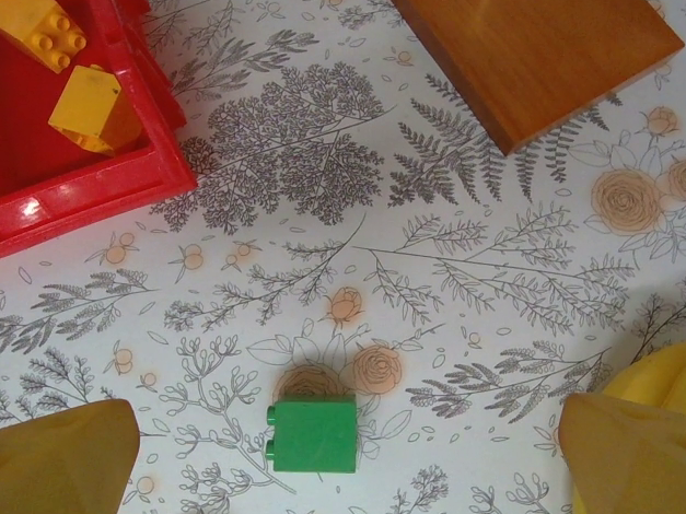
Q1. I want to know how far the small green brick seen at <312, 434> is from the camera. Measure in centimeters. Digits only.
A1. 19.9

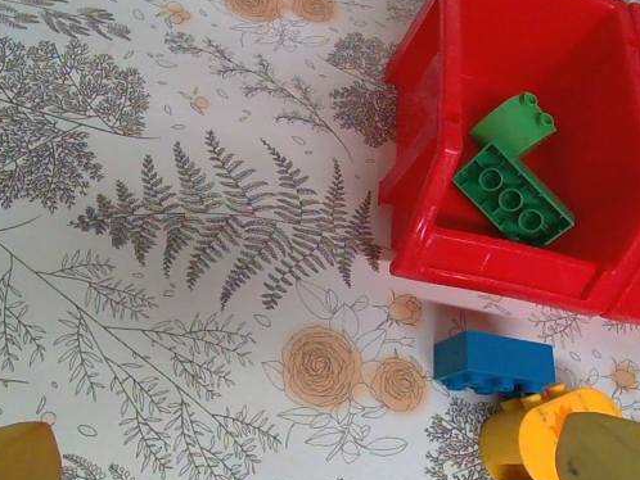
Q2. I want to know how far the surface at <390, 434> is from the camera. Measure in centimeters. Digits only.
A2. 23.8

